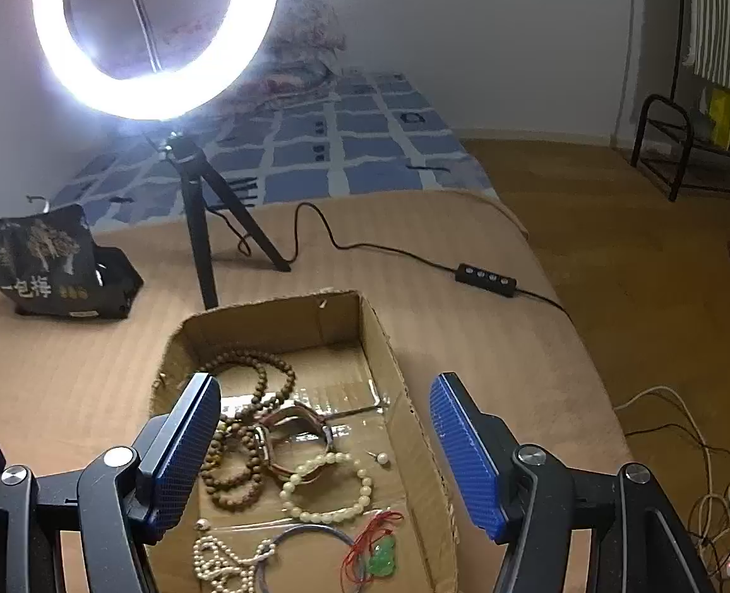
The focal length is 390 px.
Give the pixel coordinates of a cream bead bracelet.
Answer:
[331,490]

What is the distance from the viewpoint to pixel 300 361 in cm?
34.4

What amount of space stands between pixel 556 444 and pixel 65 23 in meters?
0.578

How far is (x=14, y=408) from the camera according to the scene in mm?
288

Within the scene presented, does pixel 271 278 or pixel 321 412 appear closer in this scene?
pixel 321 412

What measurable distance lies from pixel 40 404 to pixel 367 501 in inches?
13.80

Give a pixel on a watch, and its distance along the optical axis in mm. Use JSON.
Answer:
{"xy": [296, 424], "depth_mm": 297}

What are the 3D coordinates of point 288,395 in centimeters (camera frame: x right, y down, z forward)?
(-6.3, 8.3, 31.3)

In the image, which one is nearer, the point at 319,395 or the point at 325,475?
the point at 325,475

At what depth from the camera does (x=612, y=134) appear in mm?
1576

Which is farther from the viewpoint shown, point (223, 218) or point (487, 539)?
point (223, 218)

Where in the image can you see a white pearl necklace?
(223,572)

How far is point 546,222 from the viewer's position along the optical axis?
1.115 metres

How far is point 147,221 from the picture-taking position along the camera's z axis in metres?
0.563

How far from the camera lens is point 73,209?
313 mm

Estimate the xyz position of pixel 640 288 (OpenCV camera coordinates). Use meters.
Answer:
(0.764, -0.012, 0.875)

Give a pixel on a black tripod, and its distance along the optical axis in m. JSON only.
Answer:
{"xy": [199, 230], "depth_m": 0.354}

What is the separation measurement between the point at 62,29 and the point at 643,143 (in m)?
2.293

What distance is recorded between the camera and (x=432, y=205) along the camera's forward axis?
55.0 cm

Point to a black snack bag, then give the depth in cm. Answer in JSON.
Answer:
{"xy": [50, 263], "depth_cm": 35.2}

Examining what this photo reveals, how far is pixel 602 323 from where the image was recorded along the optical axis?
80.6cm

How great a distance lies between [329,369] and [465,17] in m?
1.539

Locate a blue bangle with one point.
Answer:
(312, 575)
